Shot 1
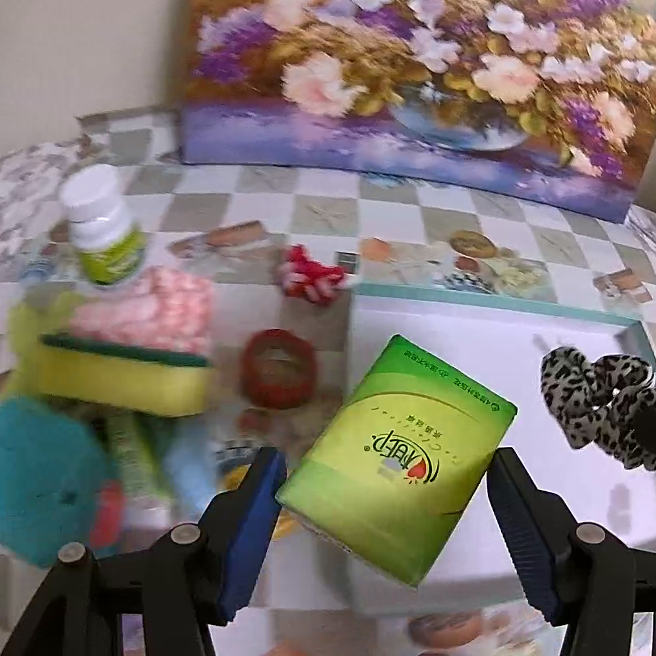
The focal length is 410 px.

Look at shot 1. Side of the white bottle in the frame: left.
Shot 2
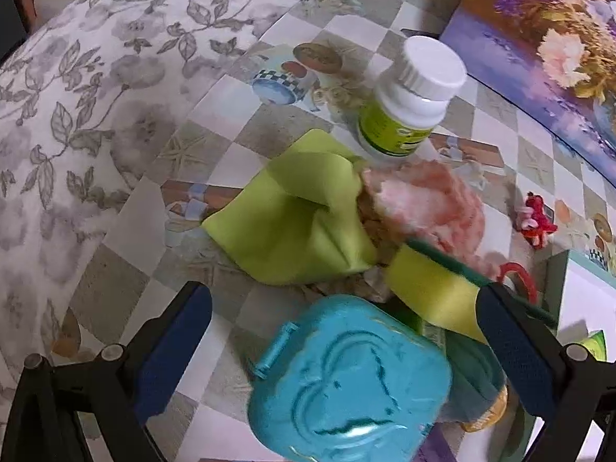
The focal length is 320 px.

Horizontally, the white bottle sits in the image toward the right.
